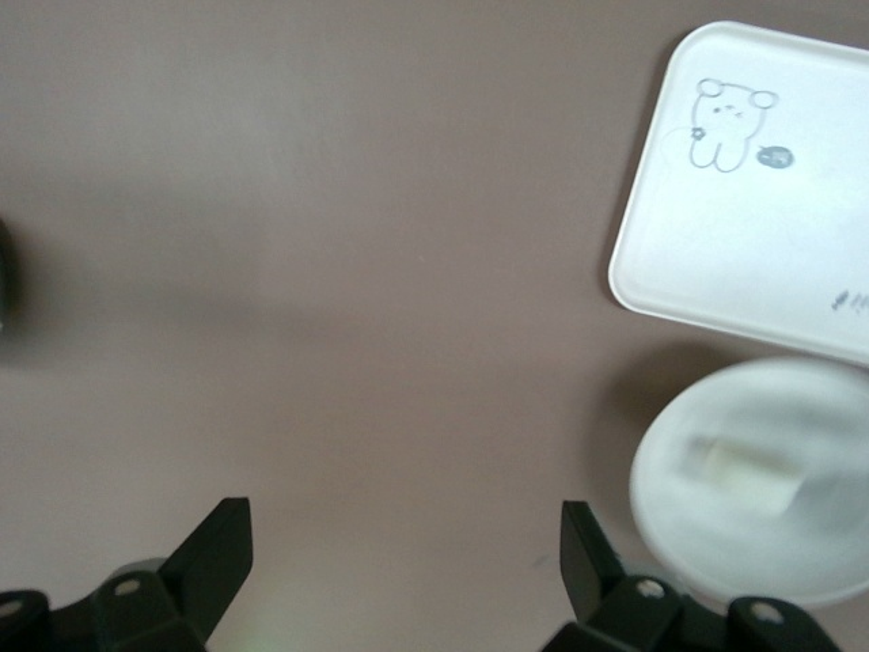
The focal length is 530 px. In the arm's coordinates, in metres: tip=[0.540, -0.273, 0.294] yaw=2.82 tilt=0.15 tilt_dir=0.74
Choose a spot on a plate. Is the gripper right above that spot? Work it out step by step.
Plate: at (761, 477)
Where the gripper would land: (451, 328)
Offset right in the image ≈ 0.277 m
Offset up in the image ≈ -0.139 m
Image right, in the arm's axes = (cos(yaw), sin(yaw)) = (cos(2.82), sin(2.82)) = (-0.949, 0.316)
Image up, in the arm's axes = (-sin(yaw), cos(yaw)) = (-0.316, -0.949)
Move = offset right · image right + offset up · image up = 0.277 · (-0.949, 0.316) + (-0.139) · (-0.316, -0.949) = (-0.219, 0.219) m
Target = tip + move = (0.540, -0.273) + (-0.219, 0.219) = (0.321, -0.054) m
Distance to move = √((-0.219)² + 0.219²) = 0.310 m
Lined up (within 0.02 m)? 0.310 ≥ 0.02, so no
